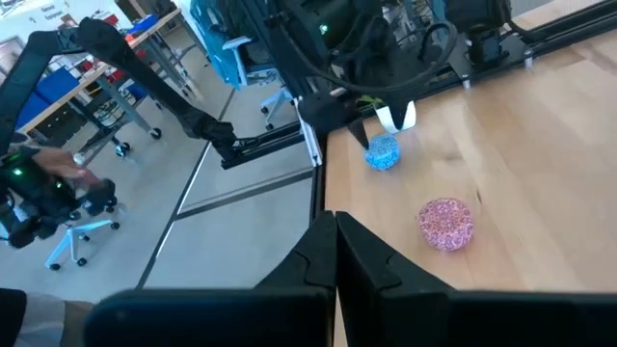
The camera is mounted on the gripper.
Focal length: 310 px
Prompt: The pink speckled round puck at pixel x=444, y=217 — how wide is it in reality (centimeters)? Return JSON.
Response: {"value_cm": 5.9}

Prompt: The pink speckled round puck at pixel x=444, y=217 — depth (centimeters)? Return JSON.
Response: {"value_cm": 38.4}

